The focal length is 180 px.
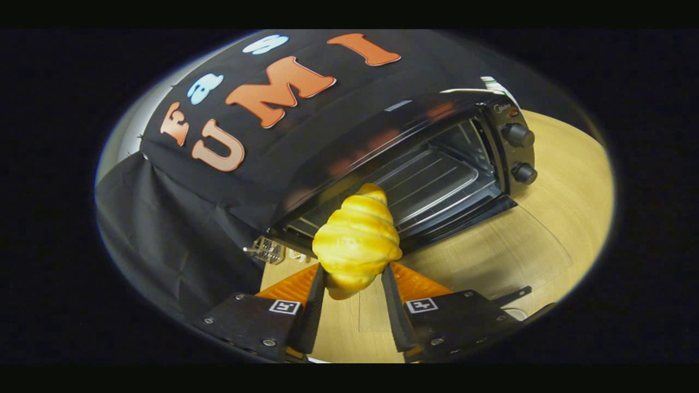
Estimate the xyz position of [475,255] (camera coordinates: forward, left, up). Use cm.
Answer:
(18.6, -15.9, -7.8)

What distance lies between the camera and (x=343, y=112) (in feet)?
2.228

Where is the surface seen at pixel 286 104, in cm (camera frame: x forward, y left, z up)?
(62.8, 29.4, 49.9)

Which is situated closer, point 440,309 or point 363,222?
point 440,309

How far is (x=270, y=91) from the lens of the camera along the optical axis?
1.851 ft

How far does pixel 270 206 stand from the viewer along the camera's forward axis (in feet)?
3.400

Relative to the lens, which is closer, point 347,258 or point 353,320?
point 347,258

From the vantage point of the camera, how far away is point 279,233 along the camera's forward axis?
243 millimetres

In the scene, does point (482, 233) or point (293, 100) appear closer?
point (482, 233)

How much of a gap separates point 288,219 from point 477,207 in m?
0.249

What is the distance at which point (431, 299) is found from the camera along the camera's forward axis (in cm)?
7.3

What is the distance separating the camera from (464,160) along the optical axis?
20.2 cm

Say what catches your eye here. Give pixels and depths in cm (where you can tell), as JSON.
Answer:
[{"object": "wire rack", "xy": [431, 185]}, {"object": "pale wooden tabletop", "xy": [551, 229]}, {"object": "glossy golden croissant", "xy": [357, 240], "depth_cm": 12.1}, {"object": "black metal toaster oven", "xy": [437, 142]}]

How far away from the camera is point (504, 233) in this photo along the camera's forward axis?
17.2cm

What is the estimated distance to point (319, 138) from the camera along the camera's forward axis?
0.763 meters

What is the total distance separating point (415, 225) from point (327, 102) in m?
0.695

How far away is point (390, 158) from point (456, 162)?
0.134m

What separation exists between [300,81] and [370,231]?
785 mm
